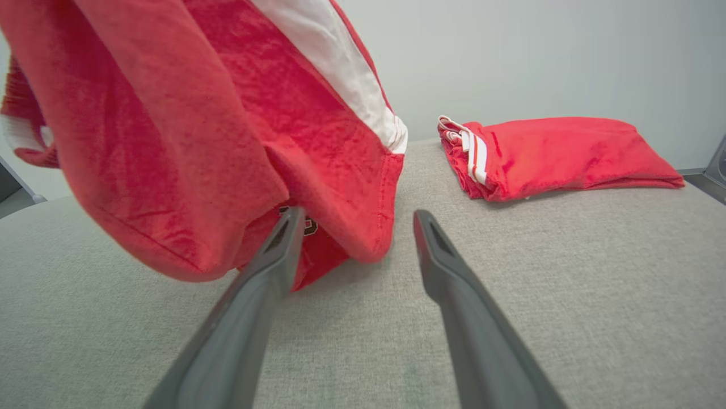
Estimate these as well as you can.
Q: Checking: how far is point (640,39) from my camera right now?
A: 21.4in
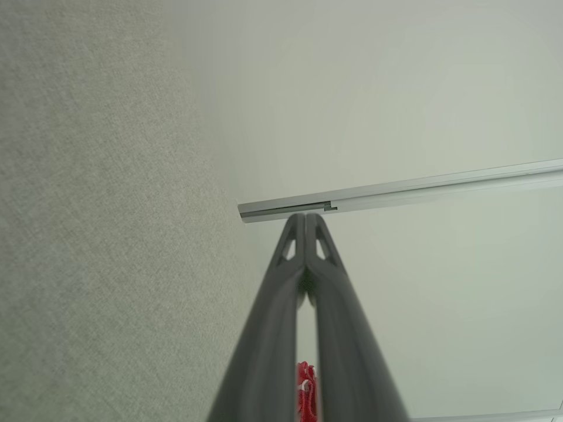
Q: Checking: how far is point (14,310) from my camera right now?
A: 5.8in
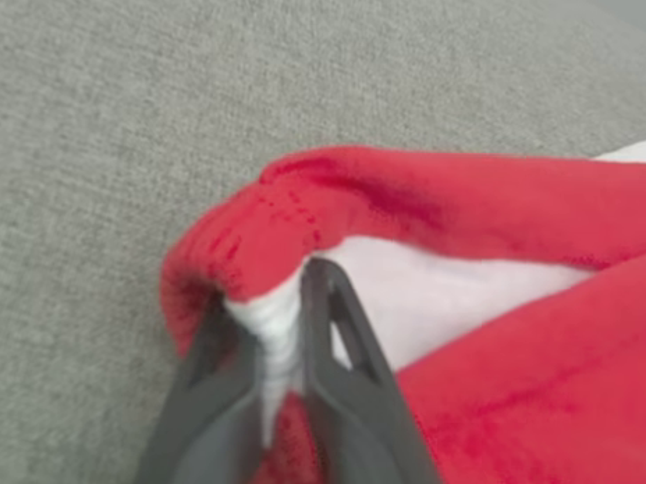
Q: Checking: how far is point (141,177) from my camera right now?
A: 5.2in
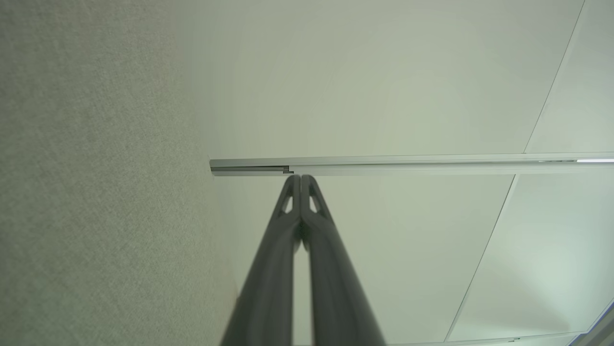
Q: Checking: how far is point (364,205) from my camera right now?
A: 30.5in
